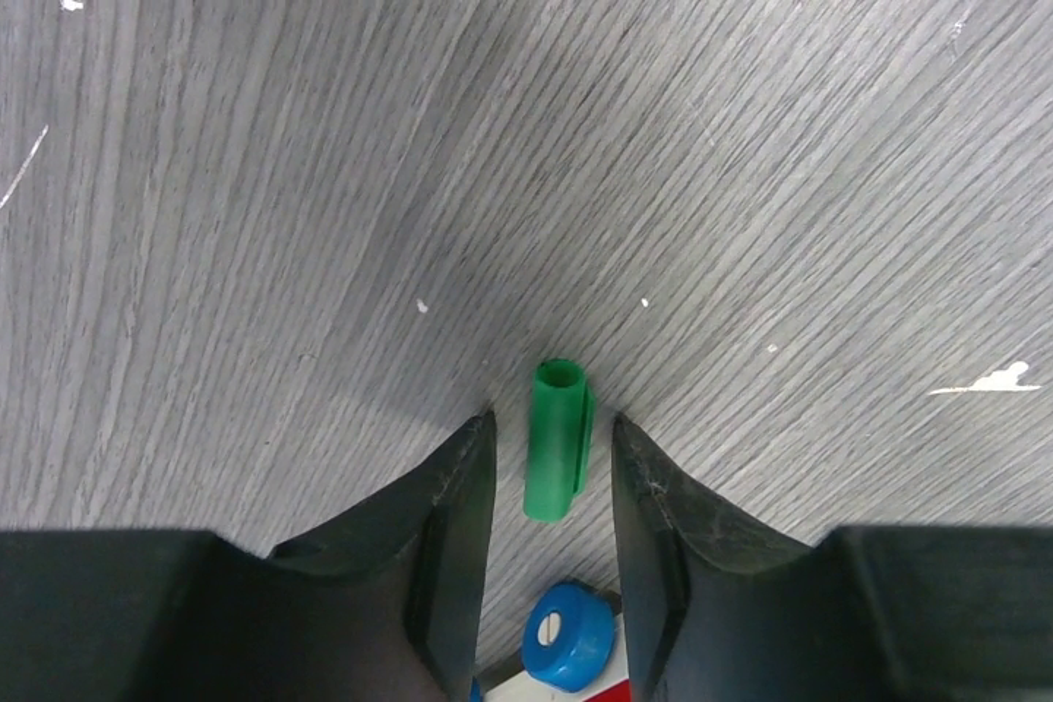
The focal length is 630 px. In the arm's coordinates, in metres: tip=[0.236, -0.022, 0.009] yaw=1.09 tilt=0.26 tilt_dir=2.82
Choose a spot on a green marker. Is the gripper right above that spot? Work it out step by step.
Green marker: at (563, 401)
Spot straight below the gripper: (550, 430)
Gap right in the image ≈ 0.004 m
Gap up in the image ≈ 0.014 m
Image right, in the arm's axes = (cos(yaw), sin(yaw)) = (cos(1.09), sin(1.09)) = (0.462, 0.887)
Image up, in the arm's axes = (-sin(yaw), cos(yaw)) = (-0.887, 0.462)
Move = gap right · image right + gap up · image up = 0.004 · (0.462, 0.887) + 0.014 · (-0.887, 0.462) = (-0.011, 0.010) m
Goal = tip + move = (0.236, -0.022) + (-0.011, 0.010) = (0.225, -0.012) m
Length of the move = √((-0.011)² + 0.010²) = 0.015 m
Lined up (within 0.02 m)? 0.015 < 0.02, so yes
